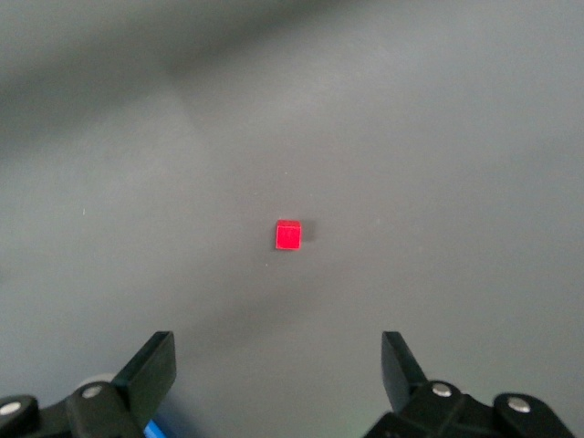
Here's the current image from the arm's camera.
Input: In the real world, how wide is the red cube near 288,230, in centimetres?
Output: Maybe 3.7 cm.
